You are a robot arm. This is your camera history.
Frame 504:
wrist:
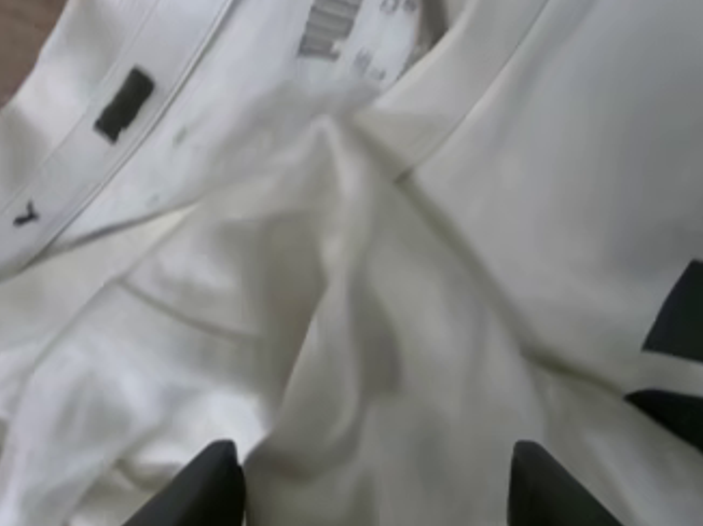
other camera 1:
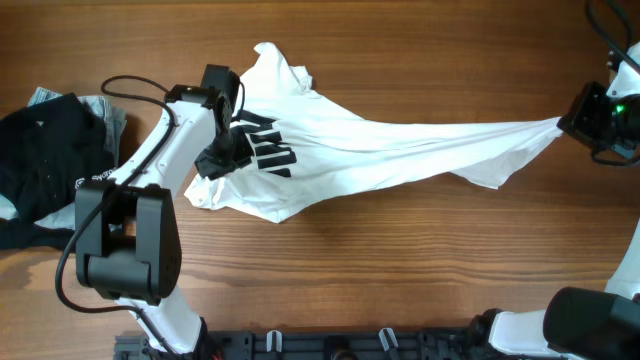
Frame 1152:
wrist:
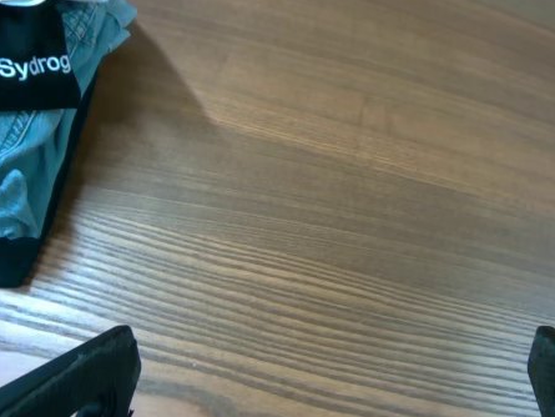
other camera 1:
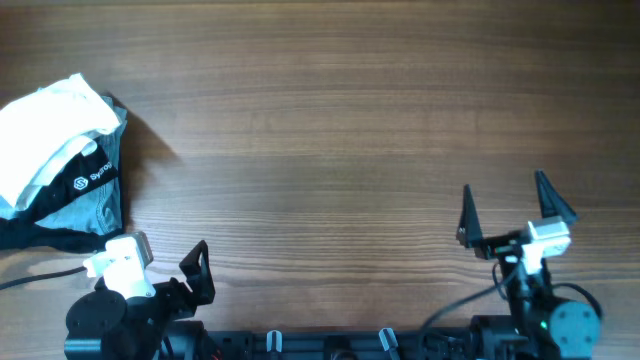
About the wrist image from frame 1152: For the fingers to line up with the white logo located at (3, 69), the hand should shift 22.4 cm to the left.
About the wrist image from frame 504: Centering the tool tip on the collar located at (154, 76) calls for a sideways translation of 3.4 cm to the left.
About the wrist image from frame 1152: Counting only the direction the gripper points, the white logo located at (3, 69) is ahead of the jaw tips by 20.9 cm.
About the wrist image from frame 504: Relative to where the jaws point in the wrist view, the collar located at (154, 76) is 4.6 cm up.
